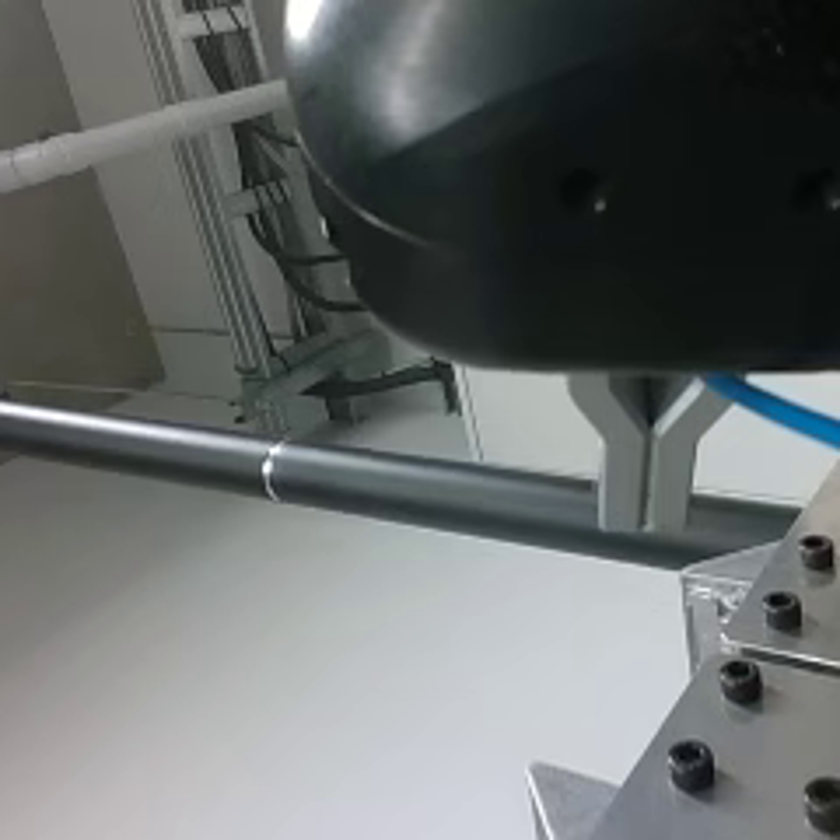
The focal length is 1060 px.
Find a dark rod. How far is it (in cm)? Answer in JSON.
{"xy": [530, 509], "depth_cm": 41.4}
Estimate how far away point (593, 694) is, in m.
1.346
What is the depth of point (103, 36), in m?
2.203
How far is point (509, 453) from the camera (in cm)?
188.6
